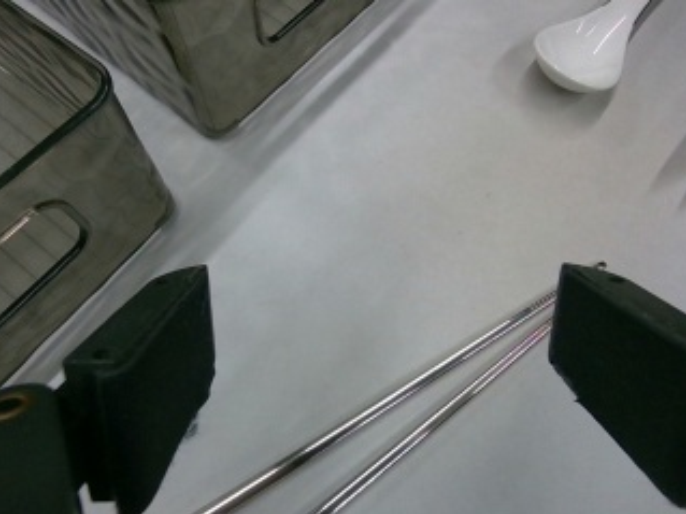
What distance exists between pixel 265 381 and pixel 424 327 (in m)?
0.066

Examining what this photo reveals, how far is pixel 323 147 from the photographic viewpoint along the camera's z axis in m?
0.213

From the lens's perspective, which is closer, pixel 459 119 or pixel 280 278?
pixel 280 278

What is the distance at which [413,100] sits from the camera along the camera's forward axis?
0.736ft

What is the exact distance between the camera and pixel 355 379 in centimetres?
17.9

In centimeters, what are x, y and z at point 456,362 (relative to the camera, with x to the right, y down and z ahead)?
(4.5, 4.1, 18.2)

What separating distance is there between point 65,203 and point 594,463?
7.96 inches

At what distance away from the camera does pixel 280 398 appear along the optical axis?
175 millimetres

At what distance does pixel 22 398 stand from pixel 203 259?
0.436ft

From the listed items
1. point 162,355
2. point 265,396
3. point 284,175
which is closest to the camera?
point 162,355

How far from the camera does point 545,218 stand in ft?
0.673

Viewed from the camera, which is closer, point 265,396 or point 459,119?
point 265,396

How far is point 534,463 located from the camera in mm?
171

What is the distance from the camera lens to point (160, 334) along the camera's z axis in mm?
74

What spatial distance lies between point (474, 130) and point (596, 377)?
160 millimetres

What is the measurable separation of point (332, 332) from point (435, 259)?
53mm

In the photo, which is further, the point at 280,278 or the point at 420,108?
the point at 420,108

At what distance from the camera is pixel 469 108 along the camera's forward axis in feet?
0.734

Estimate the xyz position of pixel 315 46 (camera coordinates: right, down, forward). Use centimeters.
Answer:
(-1.3, -10.0, 22.1)

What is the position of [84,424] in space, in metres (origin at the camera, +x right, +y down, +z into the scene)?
(-0.036, 0.023, 0.064)

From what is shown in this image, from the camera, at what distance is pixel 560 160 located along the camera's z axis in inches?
8.50

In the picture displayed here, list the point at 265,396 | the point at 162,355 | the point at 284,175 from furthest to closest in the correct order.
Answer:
the point at 284,175, the point at 265,396, the point at 162,355

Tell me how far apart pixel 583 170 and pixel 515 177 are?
3.3 centimetres
